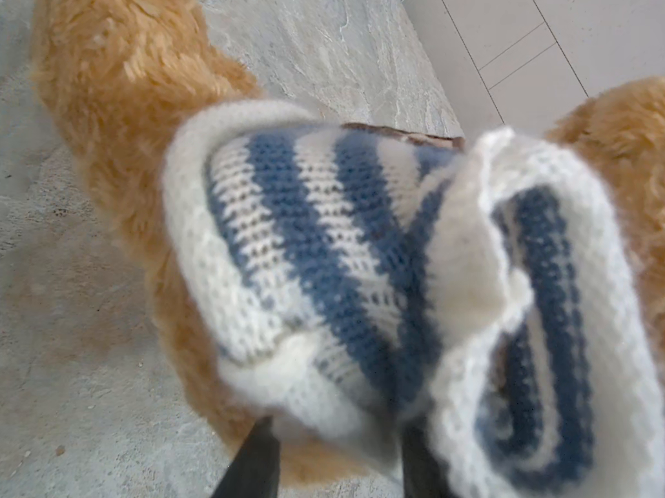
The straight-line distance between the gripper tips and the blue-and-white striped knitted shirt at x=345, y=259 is 4 centimetres.
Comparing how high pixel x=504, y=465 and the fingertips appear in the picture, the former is lower.
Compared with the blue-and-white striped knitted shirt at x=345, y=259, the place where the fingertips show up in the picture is lower.
